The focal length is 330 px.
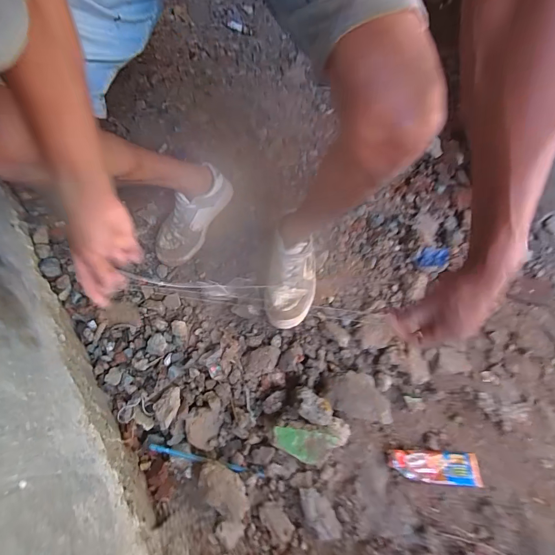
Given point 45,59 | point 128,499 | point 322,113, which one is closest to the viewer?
point 45,59

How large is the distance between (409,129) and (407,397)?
1.784ft

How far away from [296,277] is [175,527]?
0.488m

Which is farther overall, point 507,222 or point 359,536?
point 359,536

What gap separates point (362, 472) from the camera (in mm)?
632

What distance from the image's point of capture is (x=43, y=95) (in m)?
0.318

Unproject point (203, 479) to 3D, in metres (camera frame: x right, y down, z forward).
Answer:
(-0.127, 0.348, 0.561)

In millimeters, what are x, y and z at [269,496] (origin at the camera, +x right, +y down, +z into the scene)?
(-14, 399, 593)

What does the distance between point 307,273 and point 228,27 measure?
1.105 m

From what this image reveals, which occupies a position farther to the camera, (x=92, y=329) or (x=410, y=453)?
(x=92, y=329)

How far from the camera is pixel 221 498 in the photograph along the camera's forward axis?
1.814 ft

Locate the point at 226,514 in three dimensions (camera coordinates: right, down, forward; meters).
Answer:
(-0.086, 0.403, 0.553)

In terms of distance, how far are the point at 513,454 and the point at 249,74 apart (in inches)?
49.60

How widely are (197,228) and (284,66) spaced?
0.727 metres

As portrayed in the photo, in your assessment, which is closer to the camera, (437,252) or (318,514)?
(318,514)

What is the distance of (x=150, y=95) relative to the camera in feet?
3.460

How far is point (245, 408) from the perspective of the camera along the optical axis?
2.107 ft

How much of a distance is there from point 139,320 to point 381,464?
0.569 meters

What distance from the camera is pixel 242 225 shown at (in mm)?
831

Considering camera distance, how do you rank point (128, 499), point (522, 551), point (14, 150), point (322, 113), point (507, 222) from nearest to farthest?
point (507, 222) < point (14, 150) < point (128, 499) < point (522, 551) < point (322, 113)

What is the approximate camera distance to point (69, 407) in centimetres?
46.6

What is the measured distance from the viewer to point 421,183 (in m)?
0.869

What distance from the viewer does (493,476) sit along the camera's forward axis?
1.983ft
